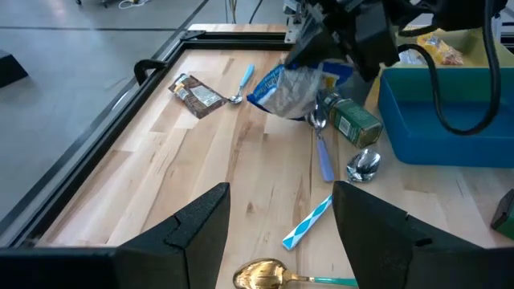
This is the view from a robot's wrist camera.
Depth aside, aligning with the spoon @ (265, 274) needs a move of 4 mm to the left and 176 mm down.
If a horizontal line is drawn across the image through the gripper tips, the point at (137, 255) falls below it.
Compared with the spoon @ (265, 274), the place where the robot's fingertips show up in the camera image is higher.
